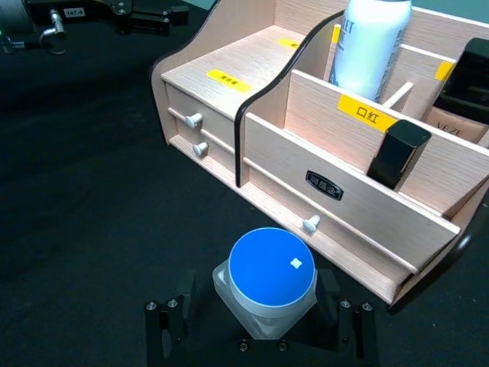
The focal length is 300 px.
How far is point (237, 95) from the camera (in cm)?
26.4
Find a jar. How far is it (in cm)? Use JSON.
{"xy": [271, 278], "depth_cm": 18.1}
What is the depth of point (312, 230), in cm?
24.5
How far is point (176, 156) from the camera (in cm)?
33.1
